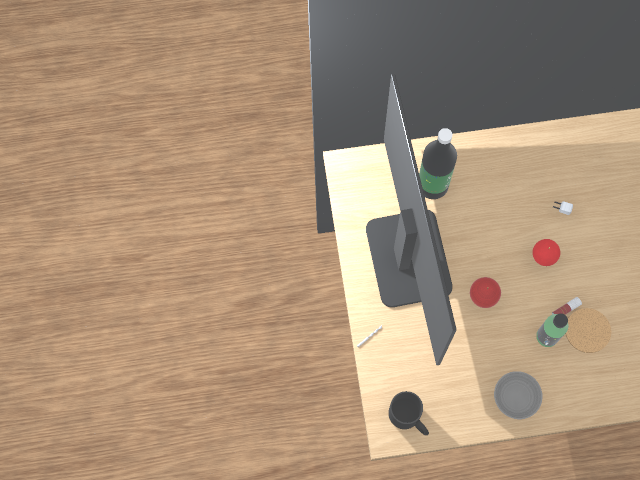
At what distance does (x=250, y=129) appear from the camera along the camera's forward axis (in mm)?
3688

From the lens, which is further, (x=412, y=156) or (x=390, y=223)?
(x=390, y=223)

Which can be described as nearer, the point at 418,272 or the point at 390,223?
the point at 418,272

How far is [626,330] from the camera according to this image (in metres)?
2.505

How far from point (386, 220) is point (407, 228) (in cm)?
29.3

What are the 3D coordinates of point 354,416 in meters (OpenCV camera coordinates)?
(0.107, 0.549, 3.386)

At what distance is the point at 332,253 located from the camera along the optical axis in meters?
3.550

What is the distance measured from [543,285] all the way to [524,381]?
0.235m

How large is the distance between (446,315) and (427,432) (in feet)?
1.226

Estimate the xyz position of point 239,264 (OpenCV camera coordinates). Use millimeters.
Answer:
(-262, 80, 3542)

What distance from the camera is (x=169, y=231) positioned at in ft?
11.742

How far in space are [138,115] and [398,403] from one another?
66.25 inches

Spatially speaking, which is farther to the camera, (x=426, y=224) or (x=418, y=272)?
(x=418, y=272)

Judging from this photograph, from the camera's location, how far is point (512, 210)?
8.524ft

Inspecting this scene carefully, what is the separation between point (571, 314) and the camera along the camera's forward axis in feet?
8.249

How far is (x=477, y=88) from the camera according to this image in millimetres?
2671

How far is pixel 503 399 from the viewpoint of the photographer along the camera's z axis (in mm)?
2455
